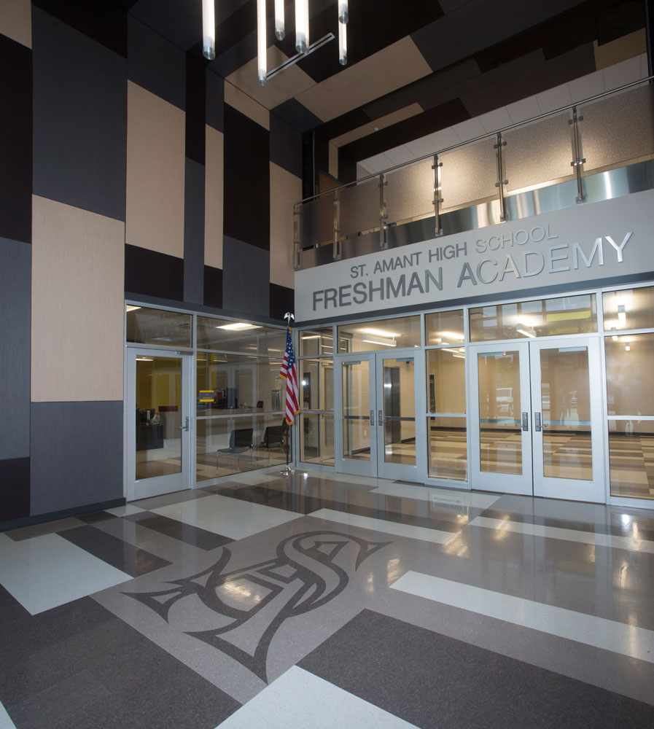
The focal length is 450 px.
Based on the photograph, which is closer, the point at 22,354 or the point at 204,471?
the point at 22,354

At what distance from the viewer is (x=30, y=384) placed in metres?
5.23

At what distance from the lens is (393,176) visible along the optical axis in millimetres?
7824

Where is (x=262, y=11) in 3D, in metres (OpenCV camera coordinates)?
(-0.64, -3.52, 4.48)

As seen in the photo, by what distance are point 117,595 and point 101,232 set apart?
14.8 feet

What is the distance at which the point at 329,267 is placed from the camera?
8.45 m

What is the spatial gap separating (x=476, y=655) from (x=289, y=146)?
29.7 feet

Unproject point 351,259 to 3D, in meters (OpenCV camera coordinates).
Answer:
(0.44, -1.90, 8.16)

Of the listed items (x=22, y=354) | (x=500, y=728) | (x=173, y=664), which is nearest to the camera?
(x=500, y=728)

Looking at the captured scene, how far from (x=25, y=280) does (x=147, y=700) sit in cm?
474

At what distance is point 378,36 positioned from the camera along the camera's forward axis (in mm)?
6934

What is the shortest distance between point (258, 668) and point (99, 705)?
0.79 metres

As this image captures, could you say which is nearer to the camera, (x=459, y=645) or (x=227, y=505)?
(x=459, y=645)

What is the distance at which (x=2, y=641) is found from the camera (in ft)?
9.24

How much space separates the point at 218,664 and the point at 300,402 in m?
6.44

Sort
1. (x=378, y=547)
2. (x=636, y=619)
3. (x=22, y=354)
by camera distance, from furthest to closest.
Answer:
(x=22, y=354), (x=378, y=547), (x=636, y=619)

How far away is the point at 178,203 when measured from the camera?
6.87 metres

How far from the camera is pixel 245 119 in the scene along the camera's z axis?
8.10 meters

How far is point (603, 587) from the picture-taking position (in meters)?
3.44

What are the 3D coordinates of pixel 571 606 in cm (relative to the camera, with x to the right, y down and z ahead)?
(172, 170, 317)

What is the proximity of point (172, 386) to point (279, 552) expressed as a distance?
11.7ft

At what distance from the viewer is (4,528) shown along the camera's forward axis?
4.99m

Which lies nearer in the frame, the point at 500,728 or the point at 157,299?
the point at 500,728
